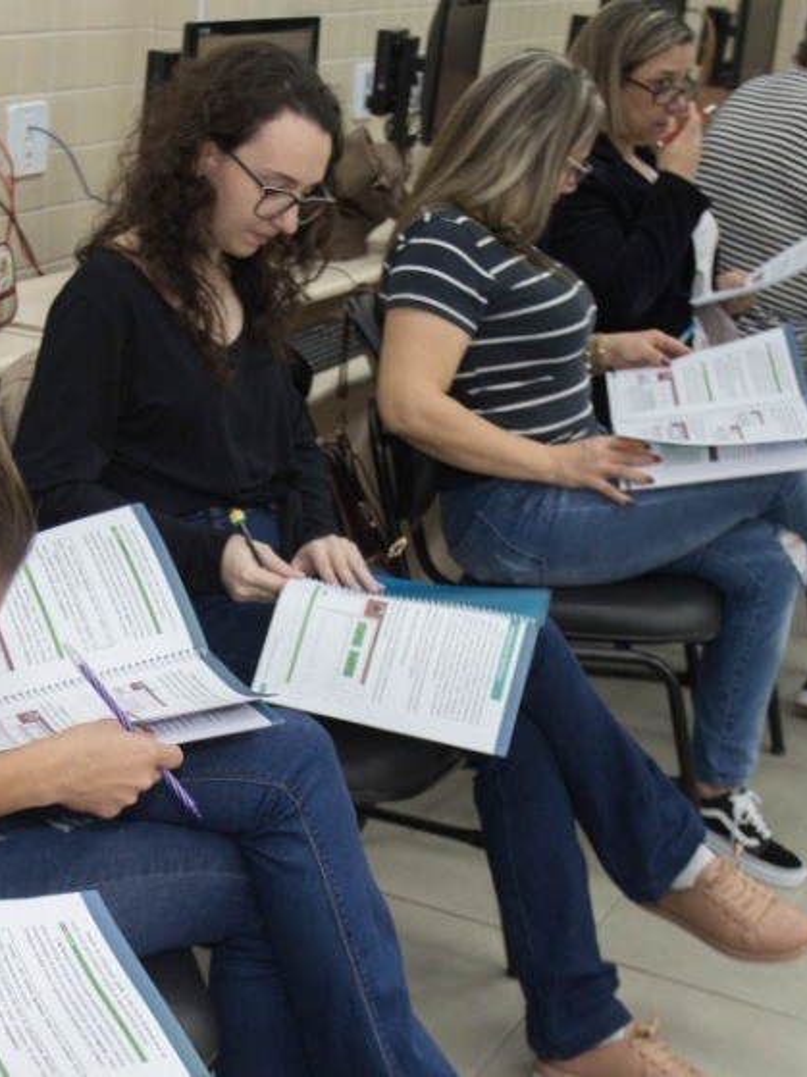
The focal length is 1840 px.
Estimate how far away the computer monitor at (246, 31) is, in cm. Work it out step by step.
Edge pixels: (182, 35), (320, 39)
True size ≈ 24.4 cm
Size in the image = √((320 − 182)² + (39 − 35)²) = 138 px
Distance from the camera = focal length × true size ÷ size in the image = 1840 × 24.4 ÷ 138 = 325.3 cm
